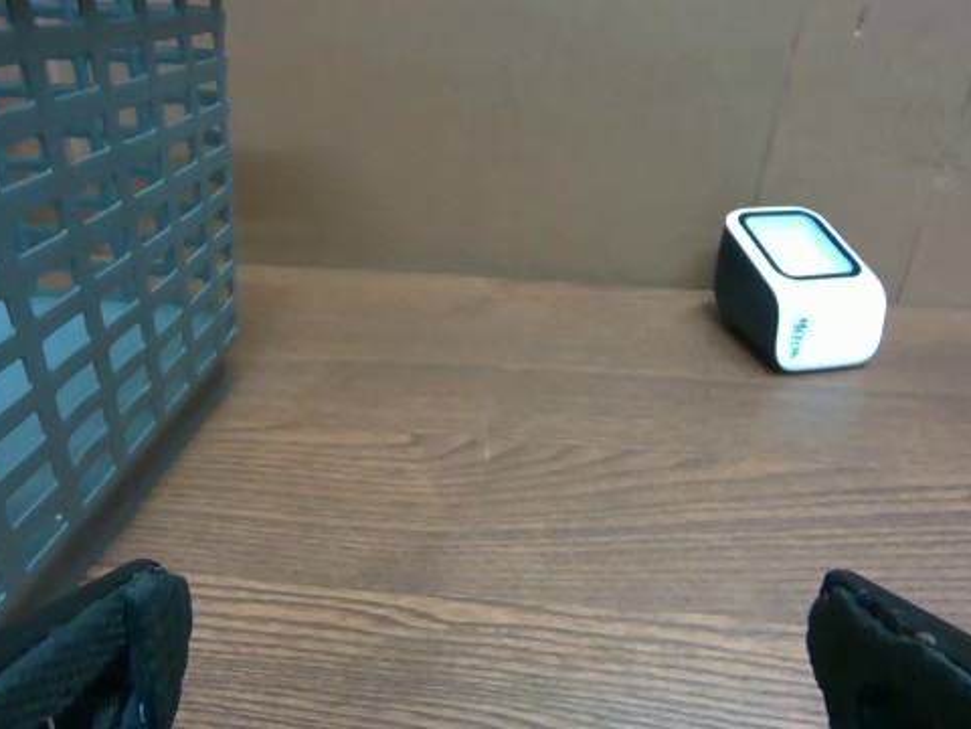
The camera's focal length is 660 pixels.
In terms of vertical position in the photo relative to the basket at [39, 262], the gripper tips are further down.
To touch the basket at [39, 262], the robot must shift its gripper 16.1 centimeters left, 0.3 centimeters up and 15.4 centimeters forward.
